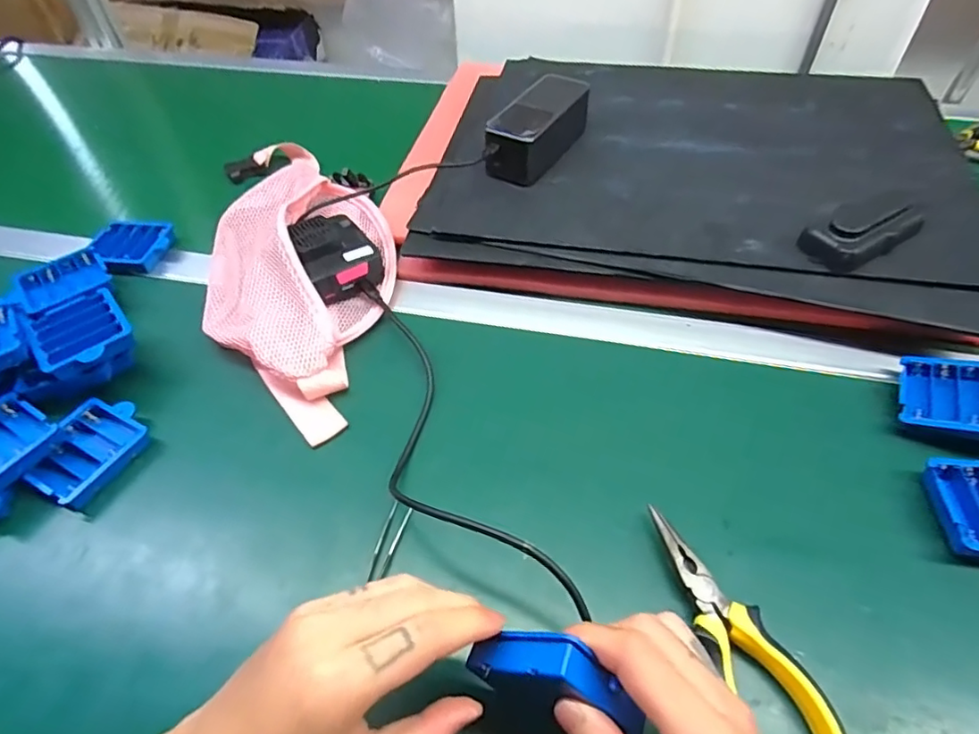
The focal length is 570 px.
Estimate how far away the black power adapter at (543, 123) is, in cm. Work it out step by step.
Endpoints: (490, 174), (583, 81)
Actual span ≈ 13.1 cm
Apparent span = √((583 - 490)² + (174 - 81)²) = 132 px
Depth = focal length × actual span / apparent span = 570 × 13.1 / 132 = 56.6 cm
